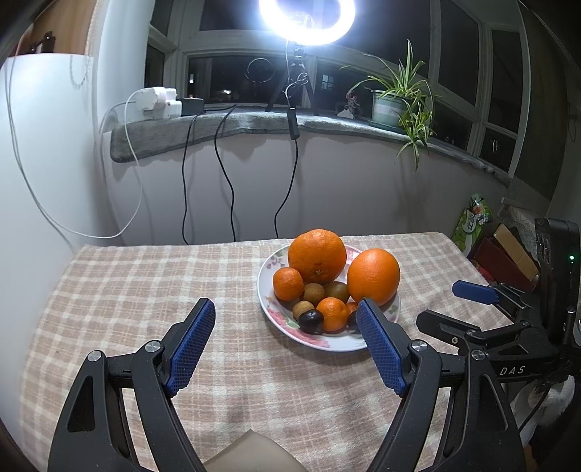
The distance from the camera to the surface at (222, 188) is 0.49 m.
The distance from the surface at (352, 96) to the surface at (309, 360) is 1.25 m.
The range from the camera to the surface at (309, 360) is 0.21 m.
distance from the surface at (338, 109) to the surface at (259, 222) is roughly 0.92 m
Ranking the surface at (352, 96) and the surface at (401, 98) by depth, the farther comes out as the surface at (352, 96).
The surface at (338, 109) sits 1.06 m from the camera.
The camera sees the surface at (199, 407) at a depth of 0.15 m.
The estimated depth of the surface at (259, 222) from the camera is 0.56 m.
